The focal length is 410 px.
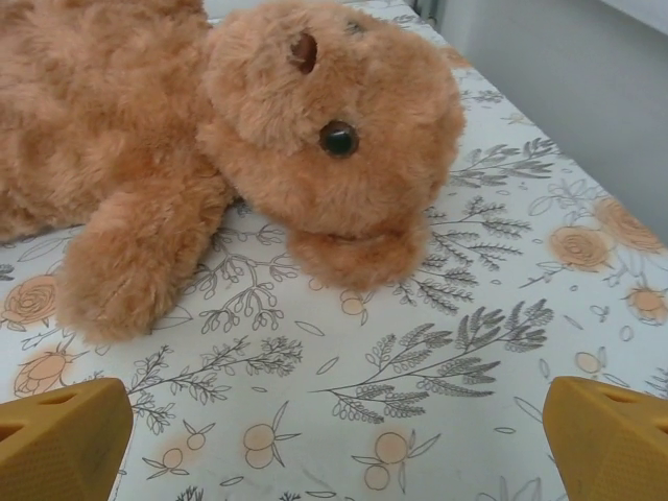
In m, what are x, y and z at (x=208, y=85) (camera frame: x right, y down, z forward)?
(-0.048, -0.062, 0.154)

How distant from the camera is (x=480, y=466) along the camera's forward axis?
143 mm

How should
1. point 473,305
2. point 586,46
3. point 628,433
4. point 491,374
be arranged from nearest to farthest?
point 628,433, point 491,374, point 473,305, point 586,46

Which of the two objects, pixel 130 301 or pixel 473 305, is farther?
pixel 473 305

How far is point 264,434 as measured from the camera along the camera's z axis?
0.489 feet

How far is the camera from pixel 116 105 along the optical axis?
0.539 feet

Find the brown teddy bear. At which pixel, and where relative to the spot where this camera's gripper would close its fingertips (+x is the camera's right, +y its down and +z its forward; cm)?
[314,137], offset (-0.8, -7.7, 6.2)

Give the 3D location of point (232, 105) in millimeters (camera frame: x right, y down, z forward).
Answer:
(-38, -53, 152)

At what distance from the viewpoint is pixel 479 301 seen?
187 mm

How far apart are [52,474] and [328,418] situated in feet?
0.320

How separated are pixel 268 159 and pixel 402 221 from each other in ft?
0.208

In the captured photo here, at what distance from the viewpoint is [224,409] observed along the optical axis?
0.506ft

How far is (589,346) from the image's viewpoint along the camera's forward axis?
173 millimetres

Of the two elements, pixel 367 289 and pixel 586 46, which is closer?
pixel 367 289

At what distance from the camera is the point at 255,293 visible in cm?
18.7

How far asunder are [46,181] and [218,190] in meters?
0.071

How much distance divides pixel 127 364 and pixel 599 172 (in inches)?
14.05

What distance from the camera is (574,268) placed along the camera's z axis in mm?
199
